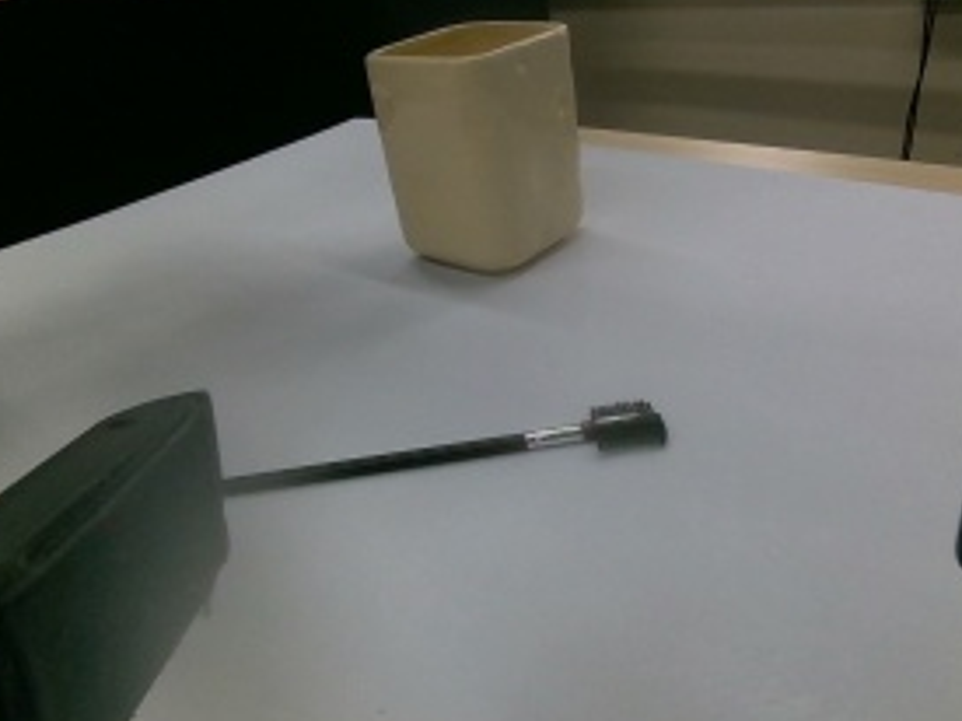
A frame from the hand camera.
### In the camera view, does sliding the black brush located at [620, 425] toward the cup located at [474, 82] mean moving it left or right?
left

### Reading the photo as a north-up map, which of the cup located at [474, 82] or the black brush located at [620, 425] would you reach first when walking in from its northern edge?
the cup

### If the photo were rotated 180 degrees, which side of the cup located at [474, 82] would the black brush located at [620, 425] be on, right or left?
left

